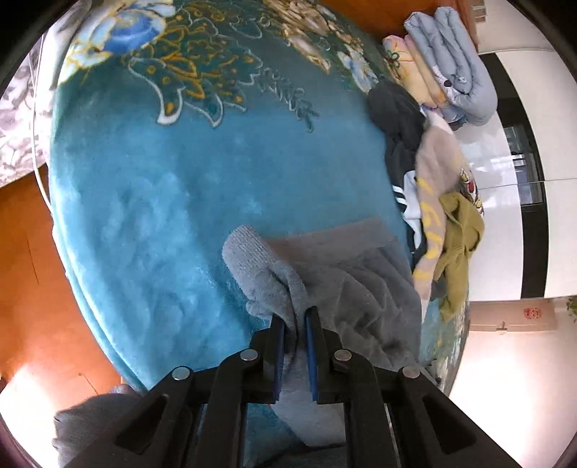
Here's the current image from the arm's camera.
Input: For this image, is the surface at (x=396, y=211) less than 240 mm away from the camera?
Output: No
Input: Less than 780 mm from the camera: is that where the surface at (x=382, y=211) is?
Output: Yes
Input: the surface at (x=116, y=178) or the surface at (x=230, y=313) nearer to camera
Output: The surface at (x=116, y=178)
